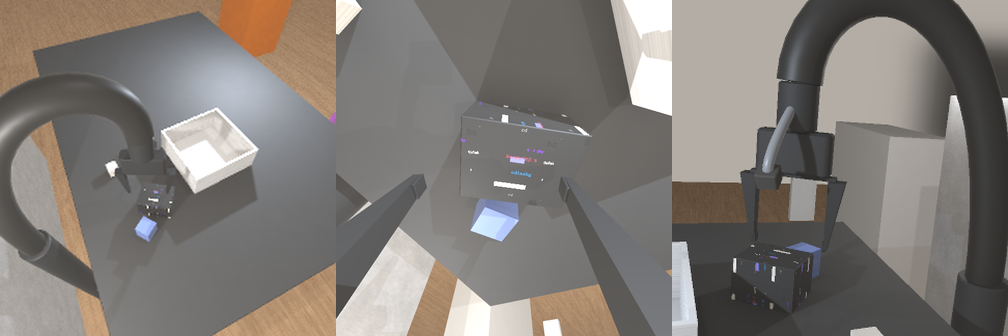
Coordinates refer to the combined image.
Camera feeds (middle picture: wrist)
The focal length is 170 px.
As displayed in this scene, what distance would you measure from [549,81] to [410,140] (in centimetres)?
17.0

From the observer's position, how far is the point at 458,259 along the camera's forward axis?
1.072 feet

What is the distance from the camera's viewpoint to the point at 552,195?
15.8 cm

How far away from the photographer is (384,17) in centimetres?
14.8

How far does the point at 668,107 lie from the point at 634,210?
17.4 cm

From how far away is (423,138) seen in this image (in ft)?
0.67

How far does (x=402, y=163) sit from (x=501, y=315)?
5.092 feet

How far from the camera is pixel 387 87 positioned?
0.18m

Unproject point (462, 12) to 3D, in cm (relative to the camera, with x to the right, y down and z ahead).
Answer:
(-3.6, -13.3, 14.5)

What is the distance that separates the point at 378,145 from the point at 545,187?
0.672 ft

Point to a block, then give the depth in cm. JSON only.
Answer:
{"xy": [494, 218], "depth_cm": 20.0}

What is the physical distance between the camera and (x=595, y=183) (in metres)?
0.23

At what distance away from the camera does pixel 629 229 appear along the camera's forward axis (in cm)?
27.4

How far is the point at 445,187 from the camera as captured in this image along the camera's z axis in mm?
239

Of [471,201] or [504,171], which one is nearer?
[504,171]

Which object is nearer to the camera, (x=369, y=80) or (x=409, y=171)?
(x=369, y=80)

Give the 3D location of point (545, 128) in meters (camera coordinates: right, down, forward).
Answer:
(0.031, -0.029, 0.127)

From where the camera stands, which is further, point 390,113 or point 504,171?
point 390,113
